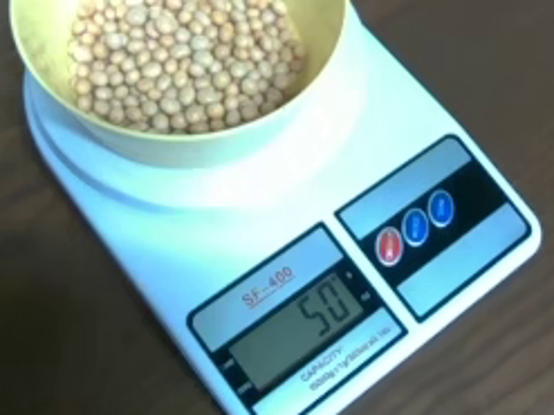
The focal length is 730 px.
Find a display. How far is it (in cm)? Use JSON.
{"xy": [319, 312], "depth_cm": 27.9}
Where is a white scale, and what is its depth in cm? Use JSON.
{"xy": [310, 254], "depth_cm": 28.6}
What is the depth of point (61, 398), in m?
0.28
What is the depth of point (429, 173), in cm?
30.6
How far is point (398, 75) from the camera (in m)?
0.32
